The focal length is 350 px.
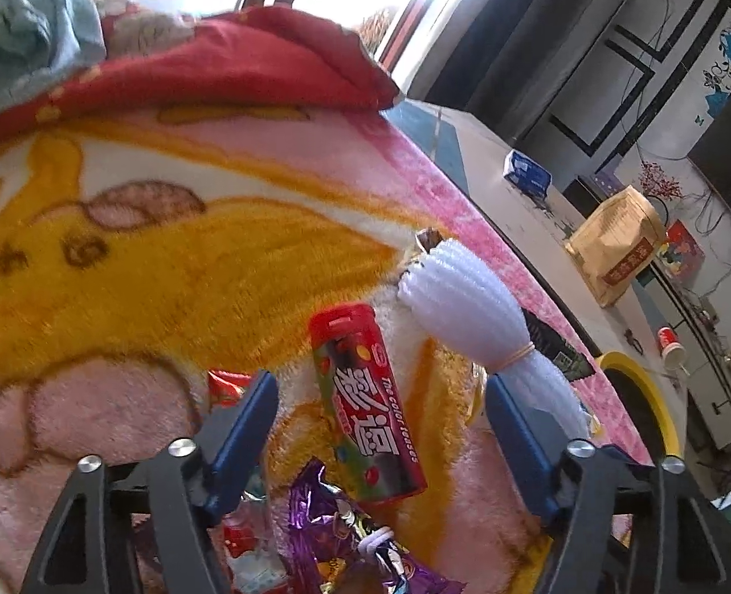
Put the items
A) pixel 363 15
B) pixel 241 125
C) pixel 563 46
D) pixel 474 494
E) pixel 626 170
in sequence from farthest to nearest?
pixel 363 15 → pixel 626 170 → pixel 563 46 → pixel 241 125 → pixel 474 494

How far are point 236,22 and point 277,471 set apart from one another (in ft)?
1.71

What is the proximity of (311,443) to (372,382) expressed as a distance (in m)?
0.04

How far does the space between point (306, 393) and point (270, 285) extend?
0.211 feet

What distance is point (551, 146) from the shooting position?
1.99 meters

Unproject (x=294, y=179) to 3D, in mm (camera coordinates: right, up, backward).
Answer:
(-55, 91, -257)

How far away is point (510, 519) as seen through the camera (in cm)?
15.4

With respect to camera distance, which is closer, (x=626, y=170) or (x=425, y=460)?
(x=425, y=460)

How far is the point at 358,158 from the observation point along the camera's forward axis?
0.32 metres

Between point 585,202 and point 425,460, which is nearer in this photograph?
point 425,460

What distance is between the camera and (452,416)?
185 mm

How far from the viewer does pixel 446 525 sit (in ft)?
0.47

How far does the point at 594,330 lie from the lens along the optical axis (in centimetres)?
60.7

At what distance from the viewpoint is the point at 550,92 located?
1.62 meters

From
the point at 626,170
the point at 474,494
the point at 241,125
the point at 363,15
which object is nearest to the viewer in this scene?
the point at 474,494

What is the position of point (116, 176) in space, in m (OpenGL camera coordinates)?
(-0.170, 0.080, -0.183)

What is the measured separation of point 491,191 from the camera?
0.79 meters

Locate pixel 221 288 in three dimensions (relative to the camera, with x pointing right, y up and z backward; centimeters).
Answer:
(-7.6, 0.4, -17.4)

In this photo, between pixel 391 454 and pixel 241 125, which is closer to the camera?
pixel 391 454

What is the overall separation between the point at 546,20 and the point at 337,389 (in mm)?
2332

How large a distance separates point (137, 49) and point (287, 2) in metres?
1.29

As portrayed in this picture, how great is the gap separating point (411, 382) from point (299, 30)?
0.43 meters

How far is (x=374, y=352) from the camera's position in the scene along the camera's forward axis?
154mm
